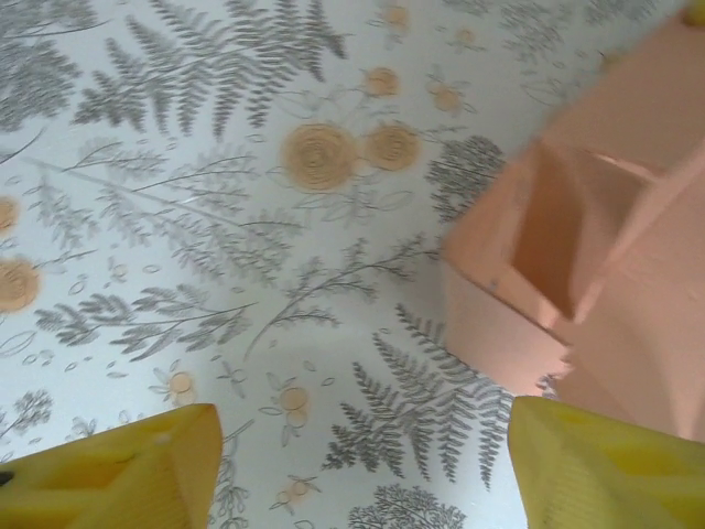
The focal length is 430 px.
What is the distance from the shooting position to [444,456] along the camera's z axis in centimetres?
21.6

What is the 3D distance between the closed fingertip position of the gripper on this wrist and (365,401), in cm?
13.1

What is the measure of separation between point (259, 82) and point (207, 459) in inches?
8.42

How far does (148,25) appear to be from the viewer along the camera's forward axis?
0.247 metres

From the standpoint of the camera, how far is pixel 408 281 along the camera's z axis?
0.229 m

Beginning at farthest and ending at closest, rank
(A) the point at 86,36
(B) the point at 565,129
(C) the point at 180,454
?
(A) the point at 86,36
(B) the point at 565,129
(C) the point at 180,454

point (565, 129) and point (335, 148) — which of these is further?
point (335, 148)

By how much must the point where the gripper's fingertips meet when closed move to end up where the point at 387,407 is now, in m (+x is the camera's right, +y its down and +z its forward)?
(0.014, 0.038, 0.126)

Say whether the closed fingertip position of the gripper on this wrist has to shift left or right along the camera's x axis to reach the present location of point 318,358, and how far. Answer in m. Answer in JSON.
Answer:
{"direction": "left", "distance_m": 0.021}

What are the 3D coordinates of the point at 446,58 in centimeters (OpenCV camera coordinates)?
(5.3, -12.0, 24.8)

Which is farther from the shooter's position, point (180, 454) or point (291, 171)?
point (291, 171)

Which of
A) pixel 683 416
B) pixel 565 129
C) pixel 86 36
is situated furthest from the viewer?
pixel 86 36

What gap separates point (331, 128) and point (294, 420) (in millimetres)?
158

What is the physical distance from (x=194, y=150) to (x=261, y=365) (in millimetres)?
123

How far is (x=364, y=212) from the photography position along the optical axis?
23.4 cm

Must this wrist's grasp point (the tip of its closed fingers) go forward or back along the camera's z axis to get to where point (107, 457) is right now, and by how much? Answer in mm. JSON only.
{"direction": "back", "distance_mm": 22}

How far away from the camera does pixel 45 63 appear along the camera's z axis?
0.242 metres

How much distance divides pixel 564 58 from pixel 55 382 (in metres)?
0.332

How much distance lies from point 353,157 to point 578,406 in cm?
17.7

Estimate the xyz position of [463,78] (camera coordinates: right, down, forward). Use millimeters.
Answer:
(62, -108, 247)

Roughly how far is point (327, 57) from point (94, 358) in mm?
208

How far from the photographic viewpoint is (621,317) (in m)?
0.222

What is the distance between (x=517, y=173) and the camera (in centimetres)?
11.9

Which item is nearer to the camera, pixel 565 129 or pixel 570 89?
pixel 565 129

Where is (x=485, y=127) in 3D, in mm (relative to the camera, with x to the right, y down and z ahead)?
(73, -78, 242)

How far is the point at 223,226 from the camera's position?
0.758ft

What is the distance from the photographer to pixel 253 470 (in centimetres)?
21.3
